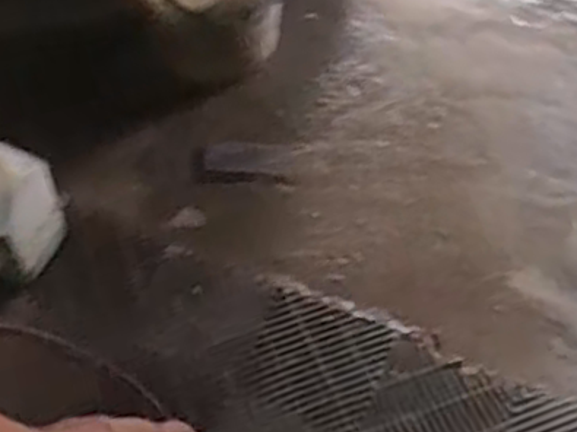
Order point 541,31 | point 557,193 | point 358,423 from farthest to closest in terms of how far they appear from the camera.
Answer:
point 541,31 → point 557,193 → point 358,423

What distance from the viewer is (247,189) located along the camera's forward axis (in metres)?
1.753

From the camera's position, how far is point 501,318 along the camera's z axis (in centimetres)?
163.4

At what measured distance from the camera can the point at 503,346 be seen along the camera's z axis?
1.614 meters

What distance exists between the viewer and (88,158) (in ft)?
5.793

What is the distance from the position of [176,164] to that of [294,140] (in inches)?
8.78

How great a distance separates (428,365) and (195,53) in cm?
73.0

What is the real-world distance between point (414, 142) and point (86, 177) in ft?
1.971

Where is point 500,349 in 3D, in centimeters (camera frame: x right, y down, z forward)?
(33.6, 21.3, 161.3)

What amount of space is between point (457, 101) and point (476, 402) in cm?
60.3

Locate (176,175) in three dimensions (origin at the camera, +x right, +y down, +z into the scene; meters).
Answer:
(-0.205, -0.073, 1.765)

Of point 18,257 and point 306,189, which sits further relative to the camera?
point 306,189

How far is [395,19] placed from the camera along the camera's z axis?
1982mm

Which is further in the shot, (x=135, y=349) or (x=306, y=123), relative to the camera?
(x=306, y=123)

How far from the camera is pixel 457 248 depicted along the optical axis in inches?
66.52

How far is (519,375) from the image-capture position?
1595 mm

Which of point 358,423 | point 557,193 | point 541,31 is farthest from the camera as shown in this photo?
point 541,31

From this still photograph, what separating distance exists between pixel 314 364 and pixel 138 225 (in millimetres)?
392

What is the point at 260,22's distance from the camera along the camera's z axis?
69.96 inches

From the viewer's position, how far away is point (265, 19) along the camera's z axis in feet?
5.849

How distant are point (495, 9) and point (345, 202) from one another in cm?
55.5

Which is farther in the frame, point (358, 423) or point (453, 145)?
point (453, 145)

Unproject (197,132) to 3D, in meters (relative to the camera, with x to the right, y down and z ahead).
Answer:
(-0.170, -0.158, 1.817)
